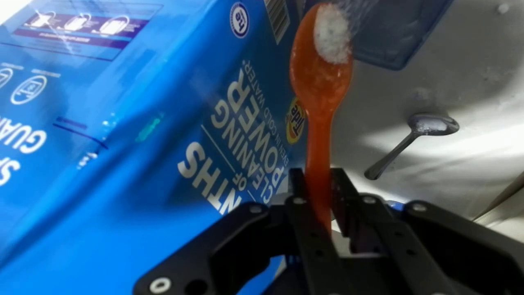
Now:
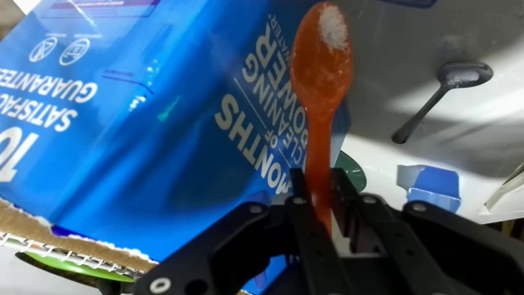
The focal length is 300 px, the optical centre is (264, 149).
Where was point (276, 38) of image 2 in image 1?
[250, 83]
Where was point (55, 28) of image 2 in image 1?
[12, 58]
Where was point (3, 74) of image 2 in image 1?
out of view
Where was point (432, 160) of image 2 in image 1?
[402, 194]
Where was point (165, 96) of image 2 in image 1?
[121, 151]
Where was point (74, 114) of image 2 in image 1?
[17, 165]
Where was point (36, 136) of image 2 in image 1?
out of view
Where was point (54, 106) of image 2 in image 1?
out of view
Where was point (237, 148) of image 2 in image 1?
[201, 195]
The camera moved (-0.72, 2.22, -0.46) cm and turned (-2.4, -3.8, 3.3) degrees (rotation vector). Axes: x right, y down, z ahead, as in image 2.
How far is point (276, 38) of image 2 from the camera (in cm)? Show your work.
Match in image 1: (250, 83)
Lens distortion: small
Corrected for the turn = (250, 83) rotated by (2.4, 3.8, -3.3) degrees = (266, 70)
Disparity in y = 70 - 38 = 32 px
Pixels from centre = 70 - 149 = -79 px
Depth = (focal length * move down - pixels from centre * move ahead) / disparity = (300 * 2.22 - (-79) * (-0.46)) / 32 = (666 - 36.34) / 32 = 629.66 / 32 = 19.7 cm
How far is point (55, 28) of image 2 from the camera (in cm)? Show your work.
Match in image 1: (12, 58)
Lens distortion: small
Corrected for the turn = (12, 58) rotated by (2.4, 3.8, -3.3) degrees = (37, 63)
Disparity in y = 63 - 28 = 35 px
Pixels from centre = 63 - 149 = -86 px
Depth = (focal length * move down - pixels from centre * move ahead) / disparity = (300 * 2.22 - (-86) * (-0.46)) / 35 = (666 - 39.56) / 35 = 626.44 / 35 = 17.9 cm
